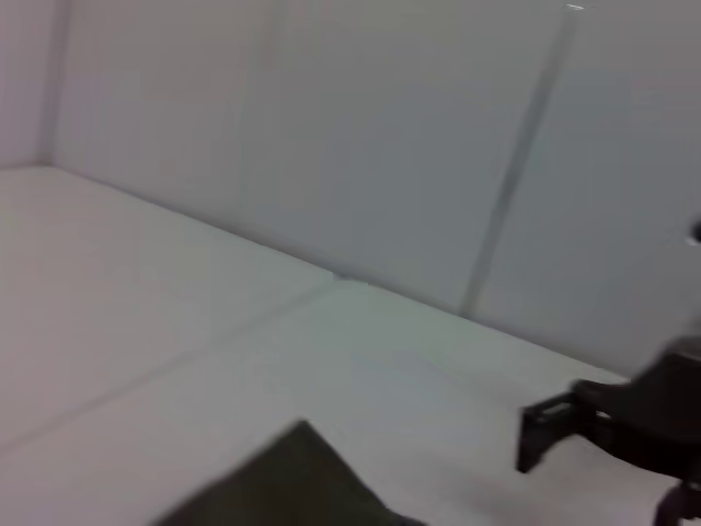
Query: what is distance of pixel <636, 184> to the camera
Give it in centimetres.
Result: I'd say 79 cm.
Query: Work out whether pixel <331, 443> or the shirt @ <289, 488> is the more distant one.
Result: Pixel <331, 443>, I'd say.
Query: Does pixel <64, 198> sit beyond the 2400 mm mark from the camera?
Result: no
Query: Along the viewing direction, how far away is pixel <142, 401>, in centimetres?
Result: Approximately 56 cm.
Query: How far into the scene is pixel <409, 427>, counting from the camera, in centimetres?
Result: The camera is 61 cm from pixel <409, 427>.
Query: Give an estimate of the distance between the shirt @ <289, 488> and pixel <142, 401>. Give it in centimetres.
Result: About 15 cm apart.
